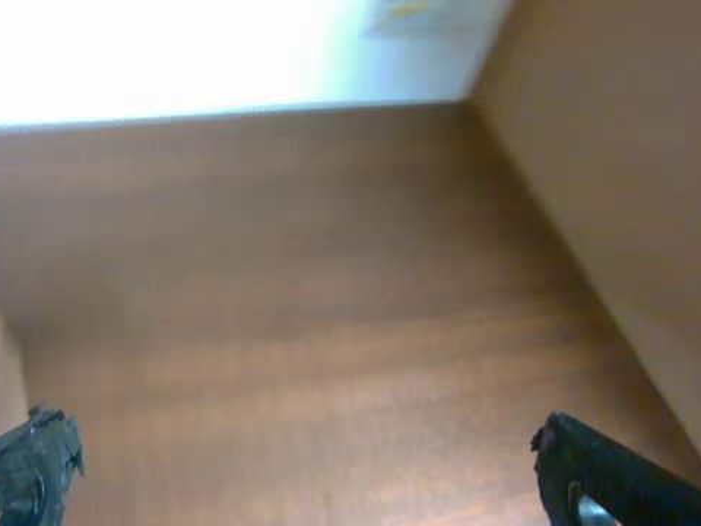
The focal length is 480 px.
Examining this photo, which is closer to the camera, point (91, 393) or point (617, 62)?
point (91, 393)

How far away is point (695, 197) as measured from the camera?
21.65 inches

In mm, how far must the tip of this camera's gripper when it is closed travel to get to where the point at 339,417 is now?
434

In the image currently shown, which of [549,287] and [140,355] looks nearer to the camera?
[140,355]

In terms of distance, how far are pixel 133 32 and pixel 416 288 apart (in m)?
0.521

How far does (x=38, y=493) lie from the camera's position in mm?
77

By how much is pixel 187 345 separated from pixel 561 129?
59.8 cm

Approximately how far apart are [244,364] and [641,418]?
0.464 meters

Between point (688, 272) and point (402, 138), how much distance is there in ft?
1.449

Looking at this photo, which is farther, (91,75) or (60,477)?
(91,75)

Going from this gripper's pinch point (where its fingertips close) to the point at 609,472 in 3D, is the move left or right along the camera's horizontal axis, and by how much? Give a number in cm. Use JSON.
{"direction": "right", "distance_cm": 4.9}

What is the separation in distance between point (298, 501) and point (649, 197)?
532 mm

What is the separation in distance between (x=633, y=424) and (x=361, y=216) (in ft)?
1.360

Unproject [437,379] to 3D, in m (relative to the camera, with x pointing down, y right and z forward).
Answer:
(0.134, 0.099, 0.558)

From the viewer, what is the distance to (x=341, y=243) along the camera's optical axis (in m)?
0.651

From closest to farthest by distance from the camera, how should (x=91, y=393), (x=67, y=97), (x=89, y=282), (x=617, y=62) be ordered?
(x=91, y=393) → (x=89, y=282) → (x=617, y=62) → (x=67, y=97)

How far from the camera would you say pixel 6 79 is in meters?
0.618

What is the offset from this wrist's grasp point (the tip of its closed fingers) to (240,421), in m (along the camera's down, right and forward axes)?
(0.130, -0.106, 0.390)

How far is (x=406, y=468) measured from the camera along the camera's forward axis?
19.34 inches

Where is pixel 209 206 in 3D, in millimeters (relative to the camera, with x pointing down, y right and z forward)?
(-78, -198, 648)

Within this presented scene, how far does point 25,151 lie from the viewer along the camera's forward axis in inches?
25.43

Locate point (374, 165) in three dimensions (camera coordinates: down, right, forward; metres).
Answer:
(-0.154, 0.037, 0.758)

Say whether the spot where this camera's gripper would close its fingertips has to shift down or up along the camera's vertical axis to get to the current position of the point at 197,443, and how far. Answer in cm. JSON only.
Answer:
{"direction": "down", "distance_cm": 14.7}

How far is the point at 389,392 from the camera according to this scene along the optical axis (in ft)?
1.759

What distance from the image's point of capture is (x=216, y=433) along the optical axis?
47.3 cm

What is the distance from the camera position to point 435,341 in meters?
0.589

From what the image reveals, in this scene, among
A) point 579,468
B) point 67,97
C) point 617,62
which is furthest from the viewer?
point 67,97
